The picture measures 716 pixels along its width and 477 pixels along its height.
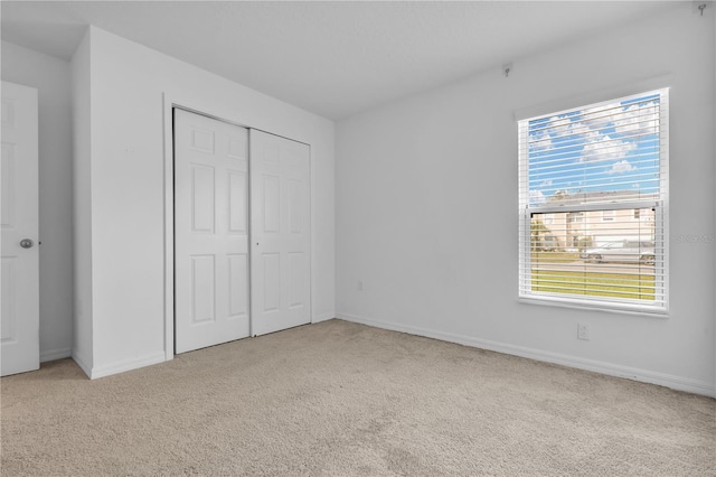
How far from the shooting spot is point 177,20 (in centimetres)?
244

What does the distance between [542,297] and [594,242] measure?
0.58 meters

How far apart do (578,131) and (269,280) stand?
3.13 meters

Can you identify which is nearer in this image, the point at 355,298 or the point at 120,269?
the point at 120,269

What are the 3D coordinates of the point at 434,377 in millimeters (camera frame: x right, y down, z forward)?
(547, 994, 2504)

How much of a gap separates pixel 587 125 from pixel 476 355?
2.03 m

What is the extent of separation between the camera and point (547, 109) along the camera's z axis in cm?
282

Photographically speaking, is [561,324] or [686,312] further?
[561,324]

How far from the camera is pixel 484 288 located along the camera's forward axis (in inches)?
125

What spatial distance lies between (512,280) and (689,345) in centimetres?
115

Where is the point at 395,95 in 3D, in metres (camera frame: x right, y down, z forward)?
(0.39, -1.50, 3.69)

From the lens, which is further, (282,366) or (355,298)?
(355,298)

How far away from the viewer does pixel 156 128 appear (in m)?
2.83

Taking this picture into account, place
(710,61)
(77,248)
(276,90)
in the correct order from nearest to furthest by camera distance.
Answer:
(710,61)
(77,248)
(276,90)

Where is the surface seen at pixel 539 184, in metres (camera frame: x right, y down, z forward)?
(1.52, -0.46, 2.94)

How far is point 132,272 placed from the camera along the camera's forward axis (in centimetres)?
269

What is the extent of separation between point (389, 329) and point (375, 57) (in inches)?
106

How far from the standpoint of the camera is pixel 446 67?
310 centimetres

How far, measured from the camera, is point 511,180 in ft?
9.95

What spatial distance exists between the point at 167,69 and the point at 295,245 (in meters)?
2.04

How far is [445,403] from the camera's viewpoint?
210 cm

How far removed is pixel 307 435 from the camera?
1.75 meters

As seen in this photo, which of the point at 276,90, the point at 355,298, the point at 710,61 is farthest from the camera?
the point at 355,298
